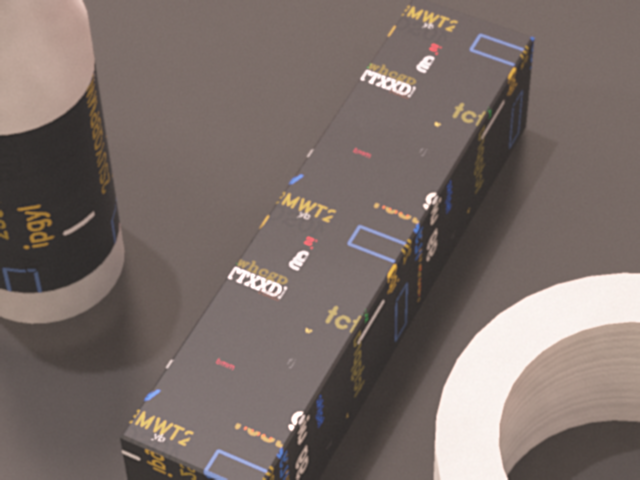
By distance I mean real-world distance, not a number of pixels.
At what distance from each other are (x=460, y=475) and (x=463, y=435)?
0.01 m

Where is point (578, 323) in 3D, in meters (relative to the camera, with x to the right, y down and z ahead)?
(0.069, 0.022, 0.538)

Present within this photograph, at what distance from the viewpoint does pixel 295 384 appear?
0.53 meters

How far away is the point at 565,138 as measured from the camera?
64.2 cm

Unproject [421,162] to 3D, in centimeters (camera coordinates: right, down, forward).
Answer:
(2.9, -2.2, 58.1)

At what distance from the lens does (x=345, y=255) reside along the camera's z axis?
1.839 ft

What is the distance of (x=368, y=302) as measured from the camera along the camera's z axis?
1.806ft

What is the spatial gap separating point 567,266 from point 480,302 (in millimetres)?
30

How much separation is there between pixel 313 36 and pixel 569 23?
86mm

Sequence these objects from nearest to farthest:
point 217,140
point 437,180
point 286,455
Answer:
1. point 286,455
2. point 437,180
3. point 217,140

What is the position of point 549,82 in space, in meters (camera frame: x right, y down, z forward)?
(0.075, -0.051, 0.657)

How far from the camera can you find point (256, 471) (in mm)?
518

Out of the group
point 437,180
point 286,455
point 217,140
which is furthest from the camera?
point 217,140

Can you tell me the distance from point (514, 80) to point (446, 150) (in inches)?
1.55

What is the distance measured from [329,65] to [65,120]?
14.4 cm

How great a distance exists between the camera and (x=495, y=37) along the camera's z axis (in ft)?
2.00

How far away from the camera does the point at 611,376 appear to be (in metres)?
0.56

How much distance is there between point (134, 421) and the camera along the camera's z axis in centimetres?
52.8

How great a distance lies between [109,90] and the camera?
0.66 meters

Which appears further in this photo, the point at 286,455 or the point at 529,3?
the point at 529,3

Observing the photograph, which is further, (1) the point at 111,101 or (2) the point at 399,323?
(1) the point at 111,101

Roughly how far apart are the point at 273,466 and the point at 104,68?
19.4 centimetres

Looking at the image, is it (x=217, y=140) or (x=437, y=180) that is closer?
(x=437, y=180)
